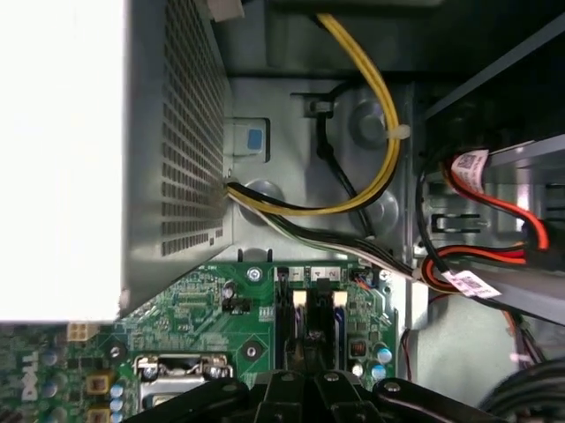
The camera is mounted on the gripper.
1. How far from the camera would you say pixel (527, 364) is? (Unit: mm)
About 156 mm
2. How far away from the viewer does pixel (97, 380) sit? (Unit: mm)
About 187 mm
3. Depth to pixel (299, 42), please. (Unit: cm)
About 16.4 cm
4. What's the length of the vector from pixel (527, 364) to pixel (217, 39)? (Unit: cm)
About 20.4 cm
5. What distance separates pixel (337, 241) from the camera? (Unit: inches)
About 7.6 in
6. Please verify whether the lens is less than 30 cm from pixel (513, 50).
Yep
